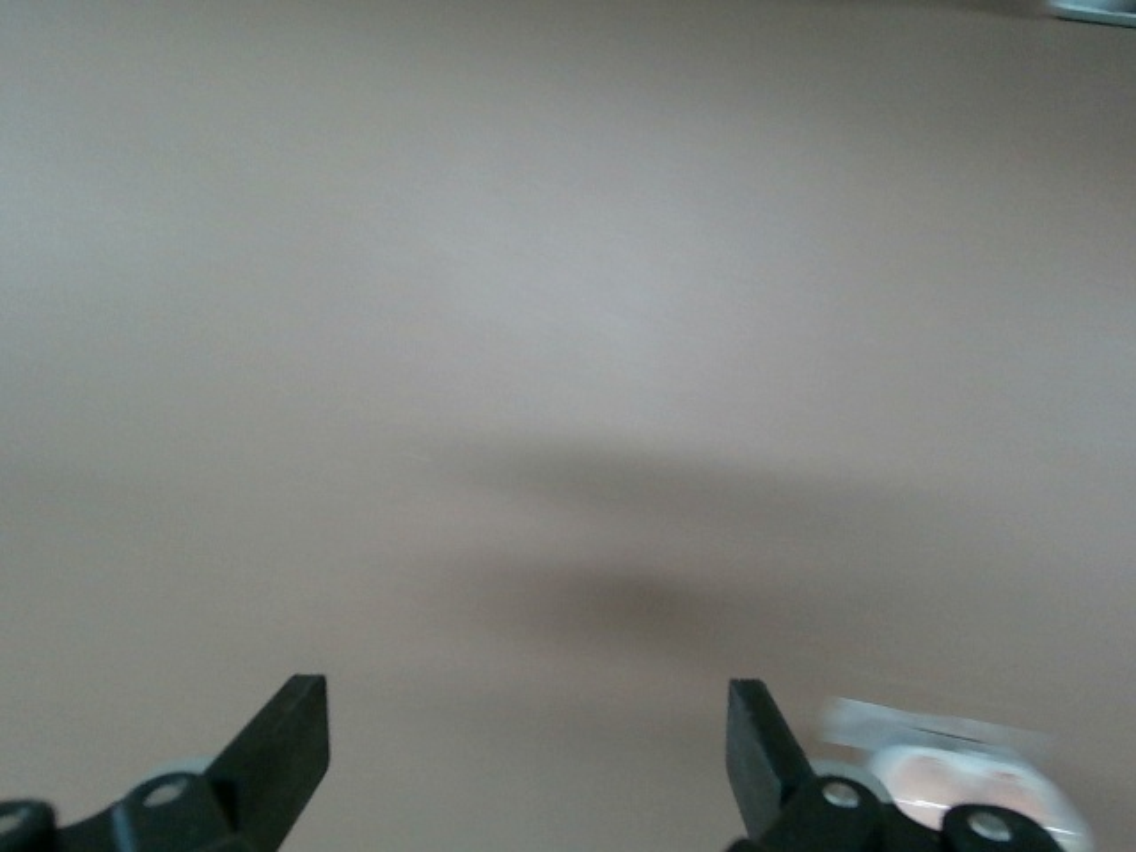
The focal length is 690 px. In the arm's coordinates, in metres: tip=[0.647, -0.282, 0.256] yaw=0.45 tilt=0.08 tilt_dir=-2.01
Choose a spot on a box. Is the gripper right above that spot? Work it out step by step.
Box: pixel (950, 781)
Where the gripper would land: (584, 471)
Error right in the picture ≈ 0.216 m
Error up in the picture ≈ -0.179 m
Picture right, in the arm's axes = (cos(yaw), sin(yaw)) = (cos(0.45), sin(0.45)) = (0.900, 0.435)
Picture up, in the arm's axes = (-sin(yaw), cos(yaw)) = (-0.435, 0.900)
Move = error right × picture right + error up × picture up = 0.216 × (0.900, 0.435) + (-0.179) × (-0.435, 0.900) = (0.272, -0.067) m
Target = tip + move = (0.647, -0.282) + (0.272, -0.067) = (0.919, -0.349) m
Distance to move = √(0.272² + (-0.067)²) = 0.280 m
Lined up (within 0.02 m)? 0.280 ≥ 0.02, so no
